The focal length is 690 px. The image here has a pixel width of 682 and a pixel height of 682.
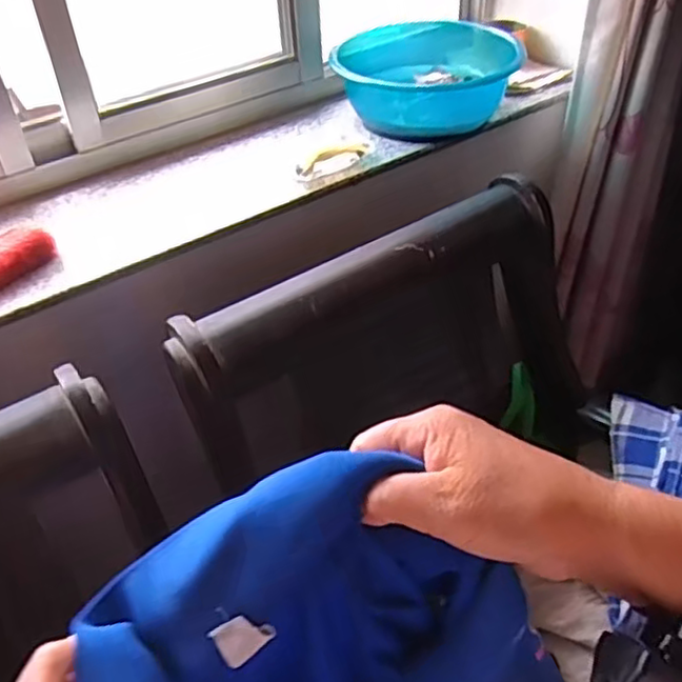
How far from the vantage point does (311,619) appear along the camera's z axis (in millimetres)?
352

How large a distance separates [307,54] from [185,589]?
1006 millimetres

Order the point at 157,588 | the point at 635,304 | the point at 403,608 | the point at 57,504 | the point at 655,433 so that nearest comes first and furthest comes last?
1. the point at 403,608
2. the point at 157,588
3. the point at 57,504
4. the point at 655,433
5. the point at 635,304

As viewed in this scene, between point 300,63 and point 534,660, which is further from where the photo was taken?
point 300,63

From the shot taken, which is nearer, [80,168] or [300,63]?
[80,168]

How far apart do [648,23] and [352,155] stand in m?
0.498

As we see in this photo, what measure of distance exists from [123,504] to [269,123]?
2.269 ft

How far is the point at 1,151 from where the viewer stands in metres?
0.963

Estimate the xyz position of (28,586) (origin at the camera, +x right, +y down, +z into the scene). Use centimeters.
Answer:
(-35.9, 28.2, 79.5)

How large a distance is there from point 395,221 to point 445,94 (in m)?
0.507

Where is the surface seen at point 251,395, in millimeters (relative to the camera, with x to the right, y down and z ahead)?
(-111, 67, 850)

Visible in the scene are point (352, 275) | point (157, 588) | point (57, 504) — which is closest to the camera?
point (157, 588)

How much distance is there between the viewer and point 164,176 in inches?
41.78

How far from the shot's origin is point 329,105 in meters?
1.212

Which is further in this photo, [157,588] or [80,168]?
[80,168]

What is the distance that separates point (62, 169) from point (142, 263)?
0.248 meters

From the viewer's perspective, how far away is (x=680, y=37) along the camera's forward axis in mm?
1060

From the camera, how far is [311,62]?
1170 mm

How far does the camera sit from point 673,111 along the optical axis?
1164mm

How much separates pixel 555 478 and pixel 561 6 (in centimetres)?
118.7

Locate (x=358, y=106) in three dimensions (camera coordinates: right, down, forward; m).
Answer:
(0.028, -0.378, 1.118)

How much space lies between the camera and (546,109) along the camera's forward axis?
4.009 feet

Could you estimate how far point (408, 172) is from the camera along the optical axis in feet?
5.005
